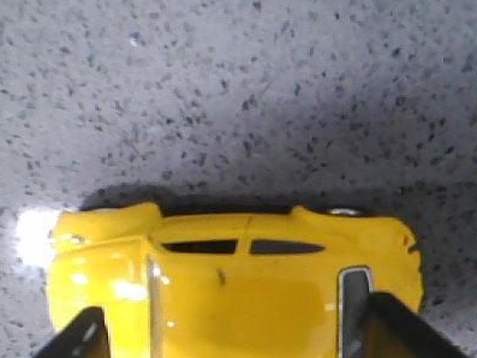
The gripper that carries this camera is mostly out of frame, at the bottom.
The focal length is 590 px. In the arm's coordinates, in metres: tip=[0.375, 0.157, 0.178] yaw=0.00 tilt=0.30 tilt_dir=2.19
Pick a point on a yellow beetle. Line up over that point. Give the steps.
Yellow beetle: pixel (233, 302)
Going straight down, the gripper lands at: (263, 305)
Offset right in the image ≈ -0.007 m
Offset up in the image ≈ 0.001 m
Image right, in the arm's axes = (cos(yaw), sin(yaw)) = (cos(0.00), sin(0.00)) = (1.000, 0.000)
Image up, in the arm's axes = (-sin(yaw), cos(yaw)) = (0.000, 1.000)
Move = offset right * image right + offset up * image up = -0.007 * (1.000, 0.000) + 0.001 * (0.000, 1.000) = (-0.007, 0.001) m
New position = tip + move = (0.375, 0.157) + (-0.007, 0.001) = (0.368, 0.158) m
Distance to move = sqrt((-0.007)^2 + 0.001^2) = 0.007 m
Already lined up (within 0.02 m)? 0.007 < 0.02, so yes
